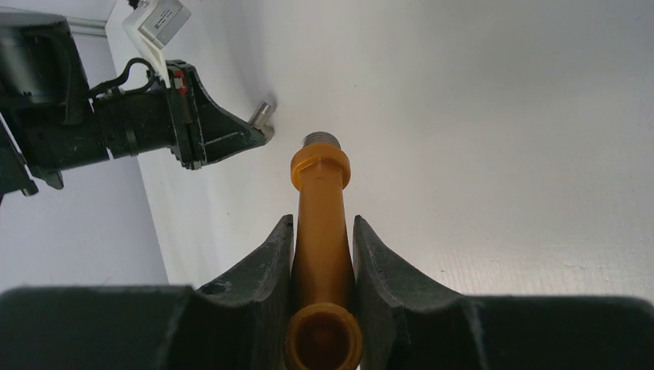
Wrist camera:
The straight-line distance between the surface at 564,230 and the surface at 100,277 is 88 cm.
Judging by eye, the surface at 100,277 is 75 cm from the camera.
Seen from the camera, the surface at 180,48 lies further off than the surface at 340,172 by about 39 cm.
The surface at 92,17 lies at roughly 76 cm from the camera.
